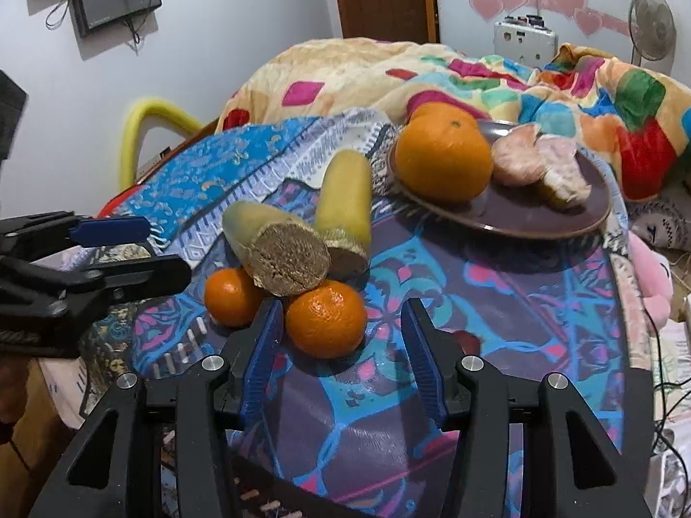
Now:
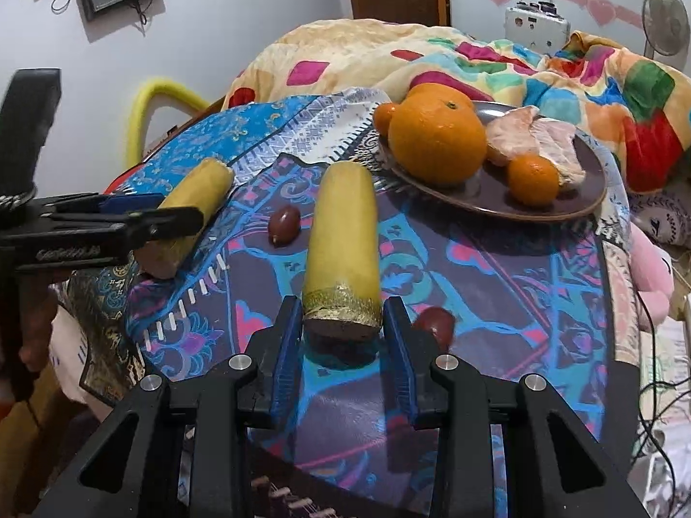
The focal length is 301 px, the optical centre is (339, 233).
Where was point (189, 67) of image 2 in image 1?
[181, 88]
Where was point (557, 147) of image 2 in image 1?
[561, 163]
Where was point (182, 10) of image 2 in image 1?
[175, 29]
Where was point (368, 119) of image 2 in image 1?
[371, 141]
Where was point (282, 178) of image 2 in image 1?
[289, 204]
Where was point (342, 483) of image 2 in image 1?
[381, 512]
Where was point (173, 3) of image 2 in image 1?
[166, 22]
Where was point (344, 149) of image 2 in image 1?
hidden
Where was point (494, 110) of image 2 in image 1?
[497, 129]
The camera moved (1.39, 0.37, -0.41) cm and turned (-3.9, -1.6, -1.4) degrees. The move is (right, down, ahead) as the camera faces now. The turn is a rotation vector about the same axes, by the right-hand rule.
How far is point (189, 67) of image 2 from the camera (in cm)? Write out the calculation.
Match in image 1: (181, 88)
Lens distortion: too large to triangulate
Depth ~ 117.4 cm
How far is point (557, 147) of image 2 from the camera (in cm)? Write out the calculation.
Match in image 1: (561, 163)
Lens distortion: too large to triangulate
Depth ~ 18.2 cm
